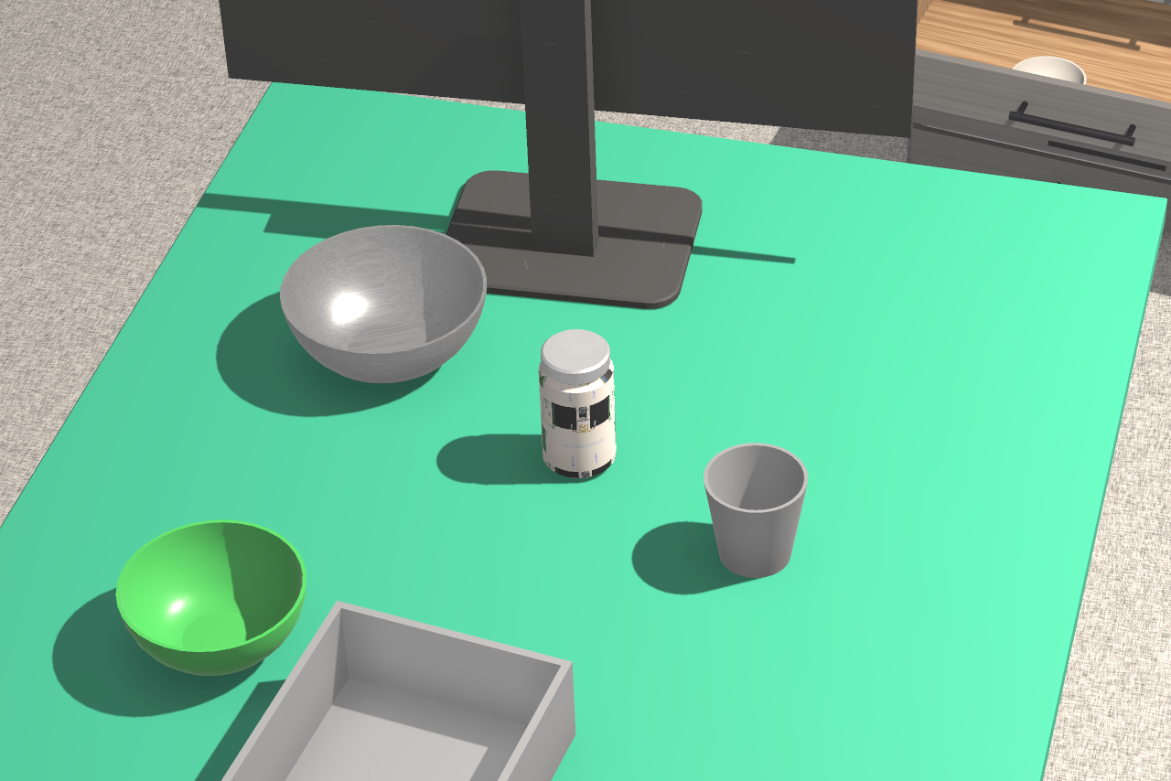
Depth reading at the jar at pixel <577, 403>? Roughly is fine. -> Approximately 2.5 m
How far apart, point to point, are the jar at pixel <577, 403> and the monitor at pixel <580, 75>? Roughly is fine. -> Approximately 0.3 m
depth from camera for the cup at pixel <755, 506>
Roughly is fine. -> Approximately 2.5 m
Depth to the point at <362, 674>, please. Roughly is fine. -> Approximately 2.4 m
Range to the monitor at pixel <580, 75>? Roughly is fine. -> Approximately 2.6 m
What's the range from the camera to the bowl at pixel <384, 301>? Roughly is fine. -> Approximately 2.7 m
